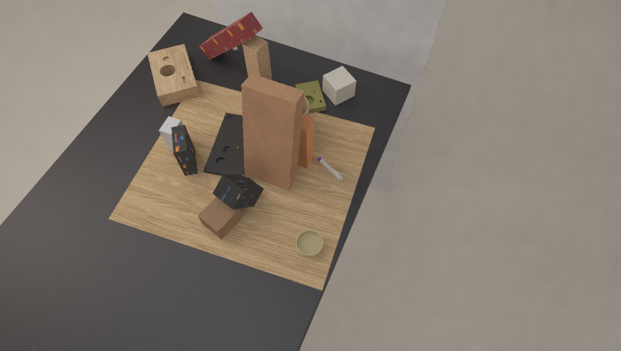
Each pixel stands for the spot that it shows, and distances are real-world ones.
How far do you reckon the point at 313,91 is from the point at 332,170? 24 cm
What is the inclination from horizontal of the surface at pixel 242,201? 89°
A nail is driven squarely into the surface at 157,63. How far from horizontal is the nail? 90°
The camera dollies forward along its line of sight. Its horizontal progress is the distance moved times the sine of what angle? 30°
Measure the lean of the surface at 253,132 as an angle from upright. 13°
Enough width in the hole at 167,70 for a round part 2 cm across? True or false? true
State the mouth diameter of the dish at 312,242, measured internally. 5 cm
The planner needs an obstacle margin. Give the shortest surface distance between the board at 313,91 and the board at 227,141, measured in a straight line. 10 cm
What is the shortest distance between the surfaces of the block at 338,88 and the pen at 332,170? 16 cm
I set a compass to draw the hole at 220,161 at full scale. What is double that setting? 2 cm
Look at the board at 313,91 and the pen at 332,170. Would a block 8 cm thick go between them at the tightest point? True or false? true
